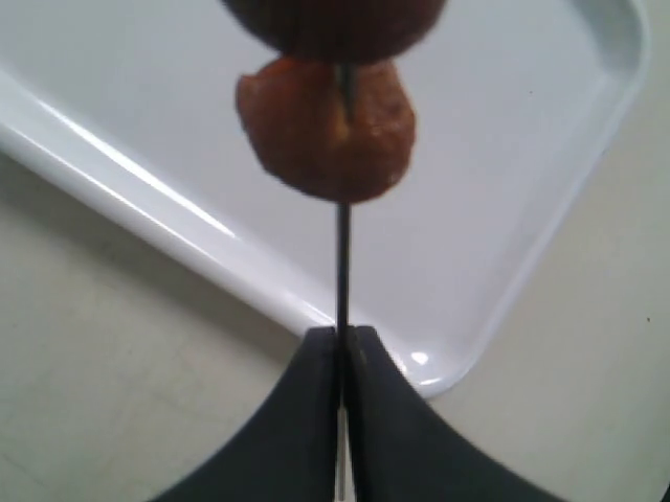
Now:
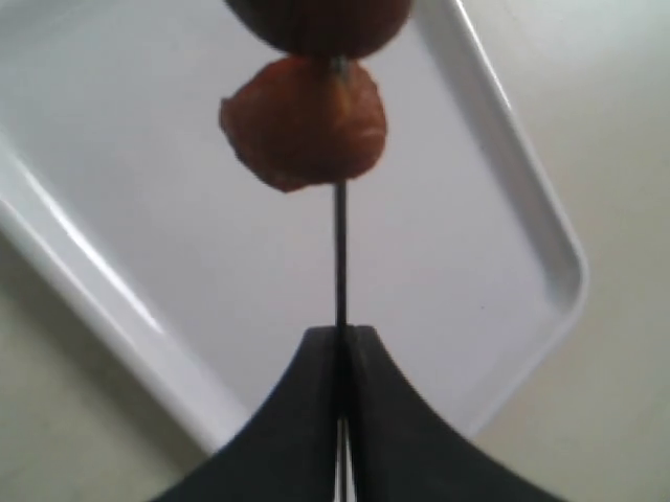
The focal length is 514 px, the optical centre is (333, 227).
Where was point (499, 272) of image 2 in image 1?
[544, 45]
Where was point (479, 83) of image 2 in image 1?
out of view
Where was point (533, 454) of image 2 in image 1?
[615, 251]
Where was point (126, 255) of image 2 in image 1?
[85, 101]
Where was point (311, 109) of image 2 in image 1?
moved
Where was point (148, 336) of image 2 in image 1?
[143, 193]
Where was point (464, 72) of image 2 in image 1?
out of view
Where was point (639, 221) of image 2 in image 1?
out of view
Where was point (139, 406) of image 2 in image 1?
[161, 275]
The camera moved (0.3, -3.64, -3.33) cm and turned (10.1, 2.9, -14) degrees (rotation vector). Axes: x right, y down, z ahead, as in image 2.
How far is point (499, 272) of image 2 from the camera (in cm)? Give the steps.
Same point in image 1: (544, 45)
Lens distortion: small
With the camera's turn undone = (544, 45) rotated by (-10.1, -2.9, 14) degrees = (532, 193)
Parallax in y = 193 − 272 = -79 px
Pixels from centre = 193 − 227 = -34 px
Depth = (focal length × move down − pixels from centre × move ahead) ÷ parallax = (514 × (-3.64) − (-34) × (-3.33)) ÷ (-79) = (-1870.96 − 113.22) ÷ (-79) = -1984.18 ÷ (-79) = 25.1 cm
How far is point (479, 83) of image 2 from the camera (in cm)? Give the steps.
Same point in image 1: out of view, so can't triangulate
Depth by eye ≈ 24.1 cm
